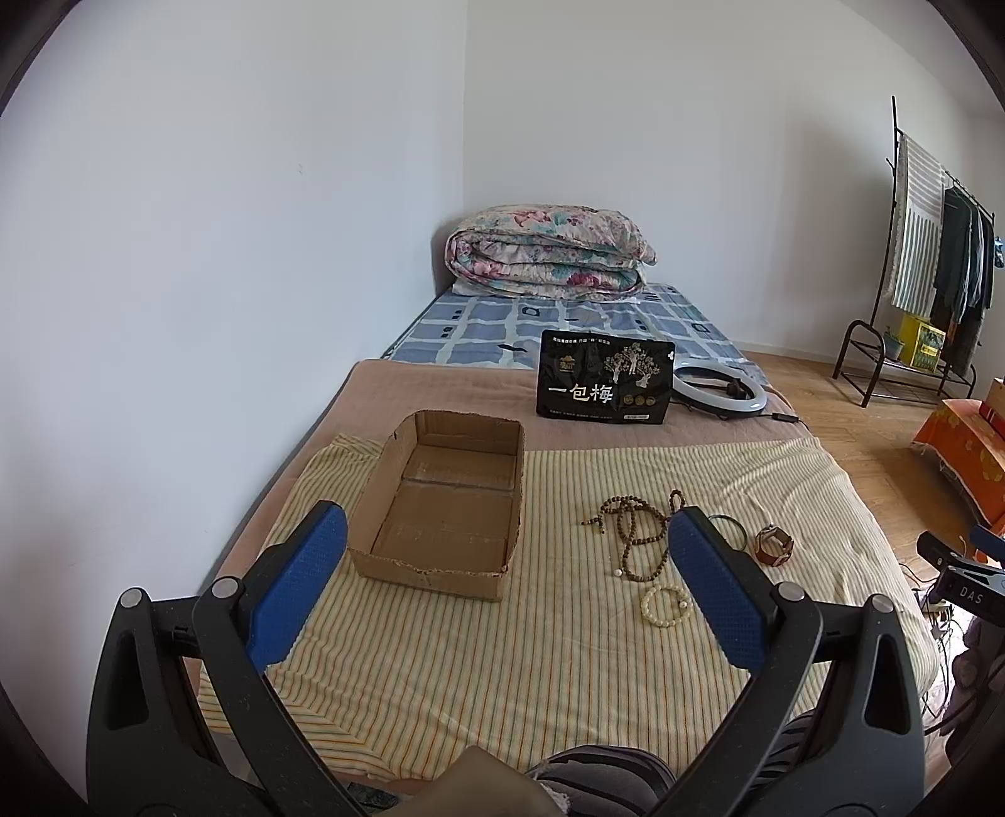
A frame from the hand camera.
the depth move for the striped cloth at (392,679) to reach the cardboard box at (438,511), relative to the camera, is farther
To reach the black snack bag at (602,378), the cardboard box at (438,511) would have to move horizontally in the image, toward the right.
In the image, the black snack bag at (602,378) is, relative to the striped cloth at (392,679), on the right.
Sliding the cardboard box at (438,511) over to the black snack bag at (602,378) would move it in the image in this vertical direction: up.
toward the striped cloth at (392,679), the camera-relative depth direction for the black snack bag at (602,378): closer
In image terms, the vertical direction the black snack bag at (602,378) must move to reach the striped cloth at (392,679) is down.
